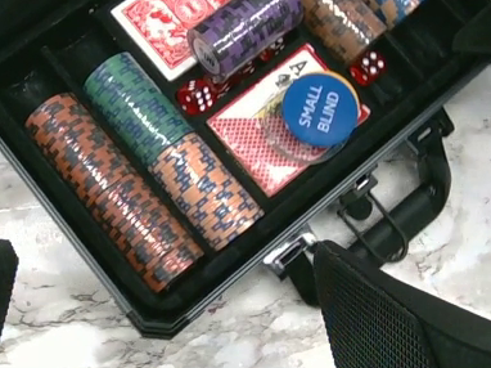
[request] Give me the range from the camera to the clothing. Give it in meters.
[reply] I don't see any clothing in this image.
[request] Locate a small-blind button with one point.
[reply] <320, 107>
